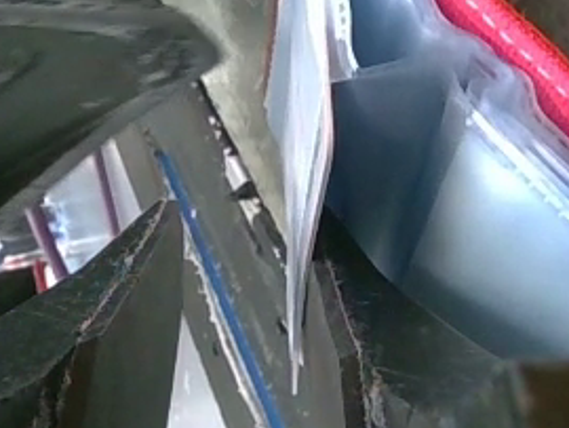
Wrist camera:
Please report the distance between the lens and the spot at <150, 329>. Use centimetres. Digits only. 11.3
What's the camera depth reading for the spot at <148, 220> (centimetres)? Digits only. 13.4
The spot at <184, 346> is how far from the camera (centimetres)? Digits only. 39.1
